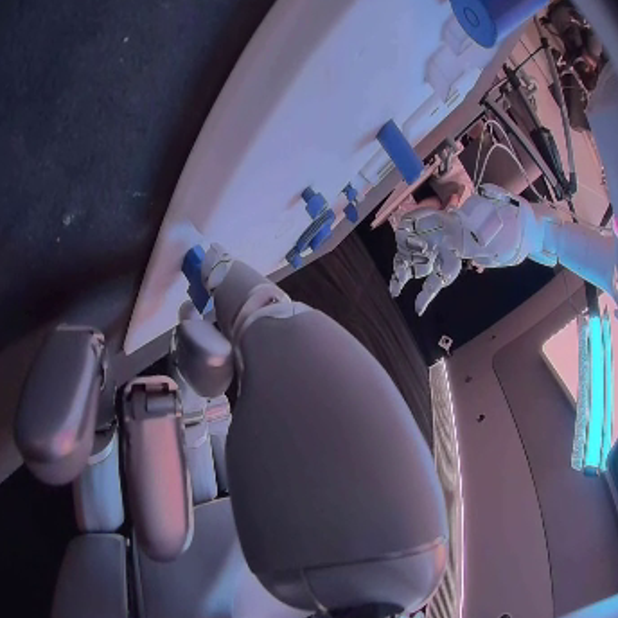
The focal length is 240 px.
- the spot at (351,92) depth value (mm): 89
- less depth (the spot at (295,200) vs the spot at (320,123)): spot at (320,123)
- the spot at (455,379) z distance from camera (mm): 2671
- closer to camera (the spot at (451,365) vs the spot at (178,176)): spot at (178,176)
- the spot at (146,144) depth (from camera) (mm): 60
